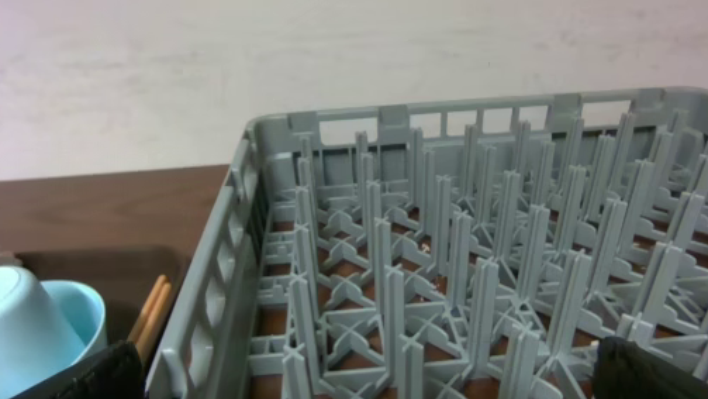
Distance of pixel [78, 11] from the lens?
Roughly 52.2 centimeters.
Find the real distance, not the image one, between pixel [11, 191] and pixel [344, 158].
Roughly 43.8 centimeters.
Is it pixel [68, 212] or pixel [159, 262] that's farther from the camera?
Pixel [68, 212].
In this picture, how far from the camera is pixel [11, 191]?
Roughly 58.1 centimeters.
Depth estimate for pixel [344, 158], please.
Roughly 47.7 centimeters.
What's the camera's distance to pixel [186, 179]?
Roughly 57.9 centimeters.
